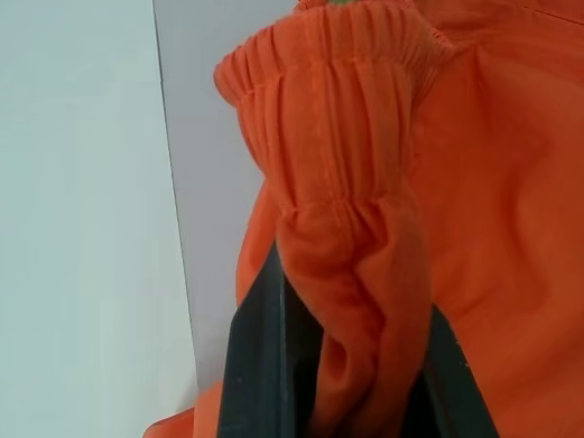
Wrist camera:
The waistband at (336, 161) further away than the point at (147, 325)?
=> No
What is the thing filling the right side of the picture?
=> It is a piece of orange fabric that looks like a garment.
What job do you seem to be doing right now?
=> I seem to be handling a piece of clothing, perhaps to lift, spread or fold it.
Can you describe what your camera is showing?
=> An orange cloth item with a gathered, elastic-looking edge is bunched up around my dark gripper, with a pale surface and a grey strip to the left.
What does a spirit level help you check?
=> It helps you check whether a surface is perfectly horizontal or vertical.
